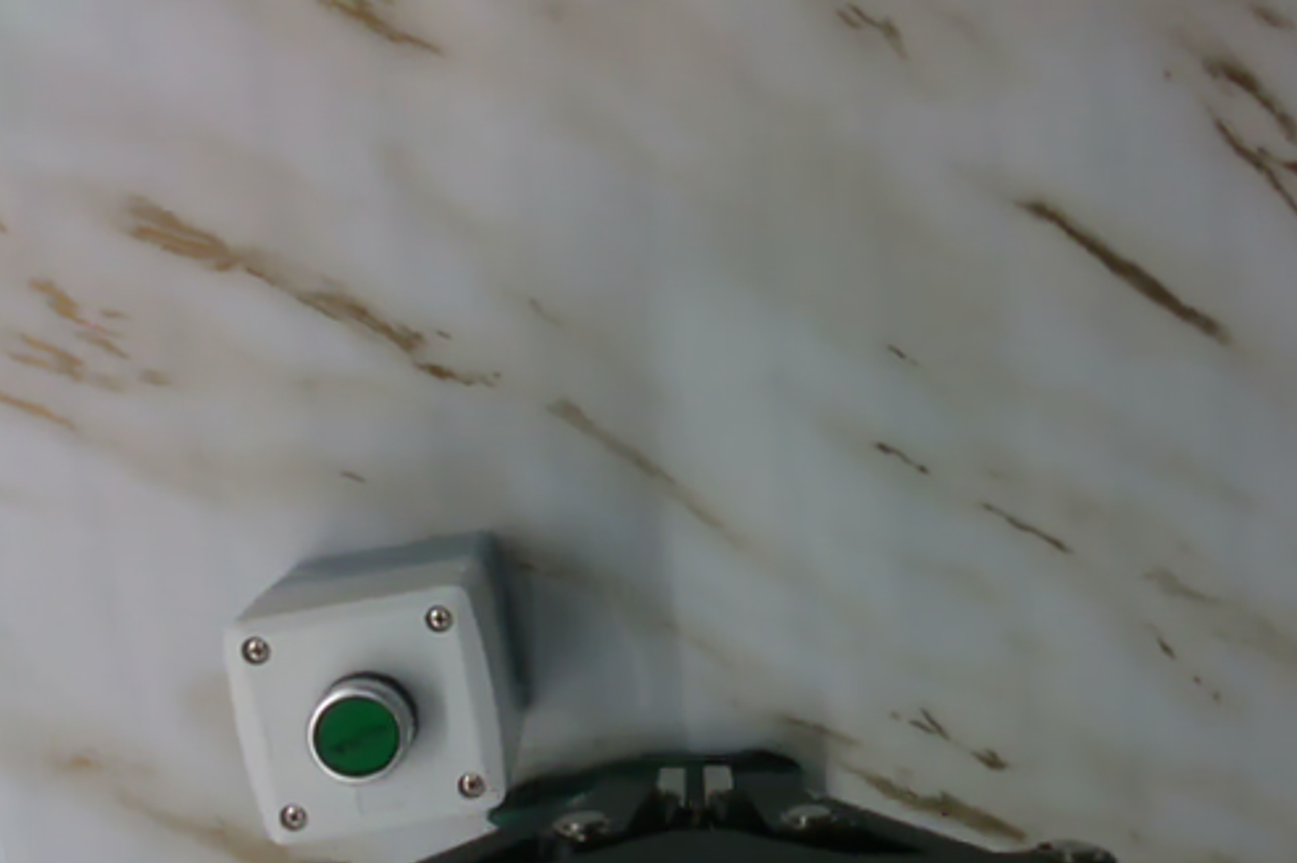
The z-distance from the camera to the button is 32.2 cm.
The button measures 2.9 cm across.
